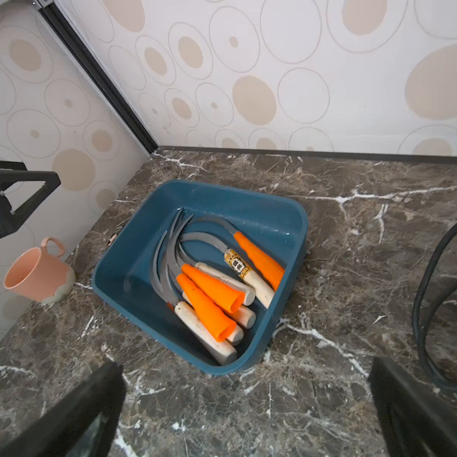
fingertip plane to the glossy plastic storage box located at [239, 208] (cm):
37.3
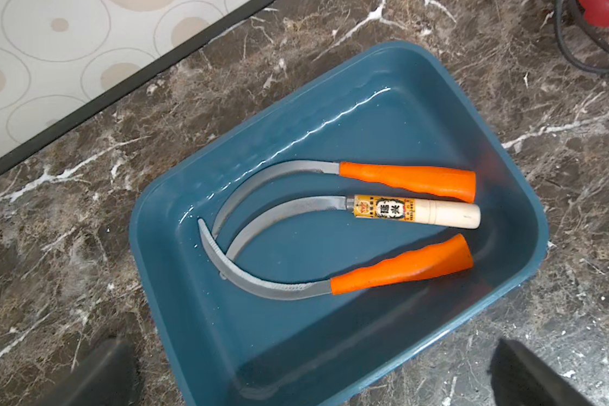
fingertip plane to the three-sickle tray located at [360, 97] (cm):
34.5
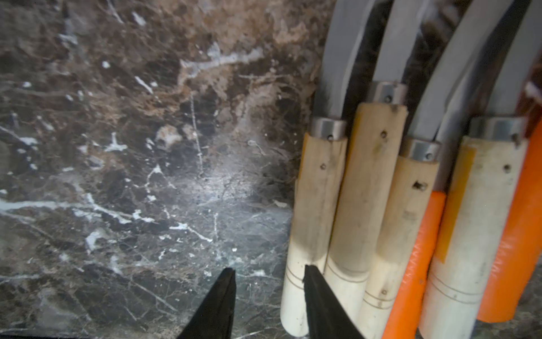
fingertip plane to the wood-handled sickle located at [319, 191] (cm):
1.5
